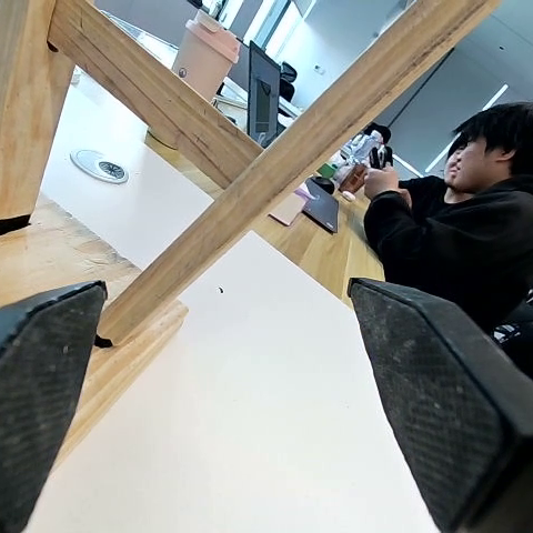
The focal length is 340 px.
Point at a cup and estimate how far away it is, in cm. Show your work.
Pixel: (204, 51)
Edge pixels: (182, 42), (229, 72)
Size in the image = √((229 − 182)² + (72 − 42)²) = 56 px
Actual size ≈ 7.9 cm
Distance from the camera = focal length × actual size / size in the image = 340 × 7.9 / 56 = 48.0 cm
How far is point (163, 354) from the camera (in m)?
0.227
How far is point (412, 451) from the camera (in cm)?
7.1
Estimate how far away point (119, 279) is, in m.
0.230
